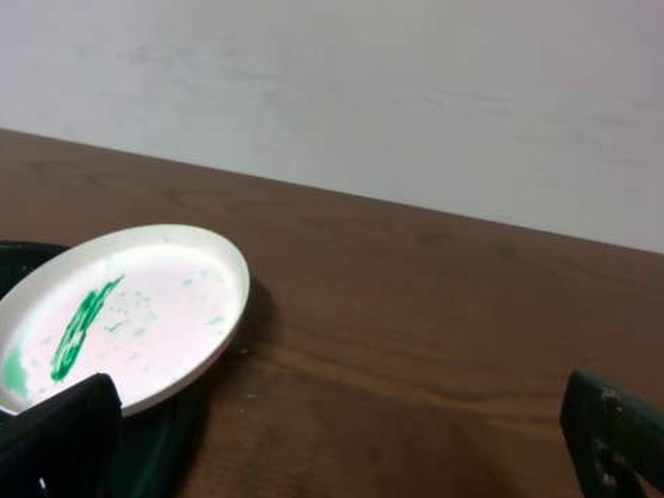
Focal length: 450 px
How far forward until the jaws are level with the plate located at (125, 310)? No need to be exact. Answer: 21 centimetres
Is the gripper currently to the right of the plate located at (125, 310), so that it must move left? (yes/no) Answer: Yes
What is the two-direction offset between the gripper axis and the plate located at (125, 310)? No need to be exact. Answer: Left by 16 centimetres, down by 11 centimetres
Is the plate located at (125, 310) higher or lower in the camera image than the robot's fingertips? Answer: Higher
